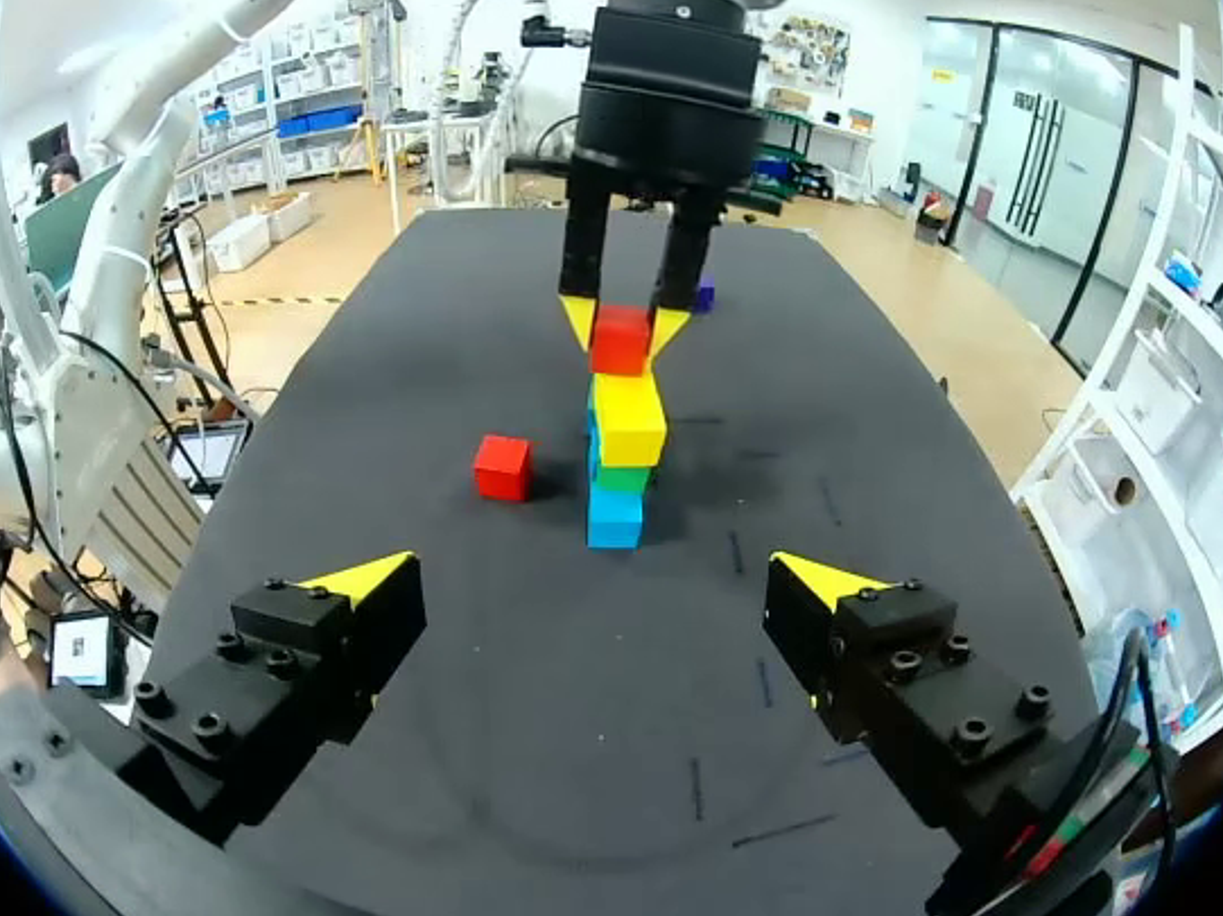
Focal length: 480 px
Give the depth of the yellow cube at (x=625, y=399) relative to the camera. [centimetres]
Roughly 25.9 centimetres.
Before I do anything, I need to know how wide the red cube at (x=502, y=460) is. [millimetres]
Roughly 36 millimetres.
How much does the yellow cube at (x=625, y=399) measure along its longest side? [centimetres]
Roughly 5.0 centimetres.
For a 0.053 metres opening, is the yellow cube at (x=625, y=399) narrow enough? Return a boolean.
True
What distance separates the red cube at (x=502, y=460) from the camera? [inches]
Roughly 11.7 inches.
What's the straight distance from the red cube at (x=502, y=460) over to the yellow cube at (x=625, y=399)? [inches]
Roughly 3.7 inches.
